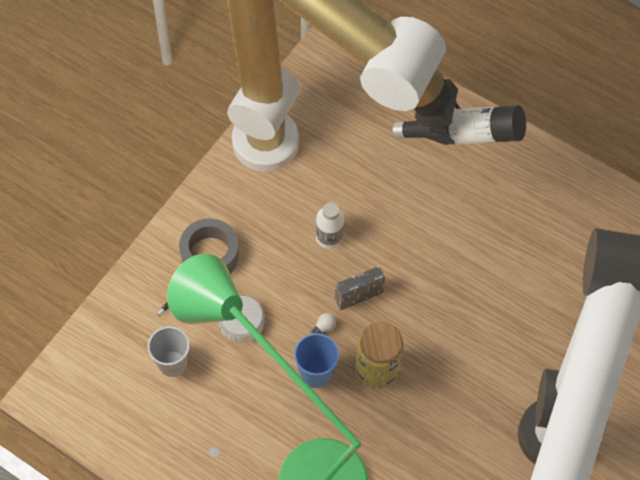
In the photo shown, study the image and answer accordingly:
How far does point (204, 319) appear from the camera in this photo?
6.276ft

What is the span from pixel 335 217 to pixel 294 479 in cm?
48.4

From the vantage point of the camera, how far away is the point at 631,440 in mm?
2260

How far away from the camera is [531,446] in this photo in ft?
7.268

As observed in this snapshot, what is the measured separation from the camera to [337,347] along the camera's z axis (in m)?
2.227

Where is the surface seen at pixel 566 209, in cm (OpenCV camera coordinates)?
(48.2, -6.0, 247.3)

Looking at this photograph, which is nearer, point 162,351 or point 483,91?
point 162,351

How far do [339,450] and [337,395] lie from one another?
11.0 cm

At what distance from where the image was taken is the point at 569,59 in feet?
11.401

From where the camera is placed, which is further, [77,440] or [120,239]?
[120,239]

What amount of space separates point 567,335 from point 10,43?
1.860 meters

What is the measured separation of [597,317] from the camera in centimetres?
176.8

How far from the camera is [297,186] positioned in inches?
97.81

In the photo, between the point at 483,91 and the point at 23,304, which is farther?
the point at 483,91

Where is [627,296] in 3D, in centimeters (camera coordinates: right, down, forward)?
(42.9, 7.9, 176.6)

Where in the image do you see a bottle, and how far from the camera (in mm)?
(329, 226), 2350 mm

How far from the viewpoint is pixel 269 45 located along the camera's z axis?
2.194m

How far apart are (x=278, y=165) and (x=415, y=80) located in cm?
58.6
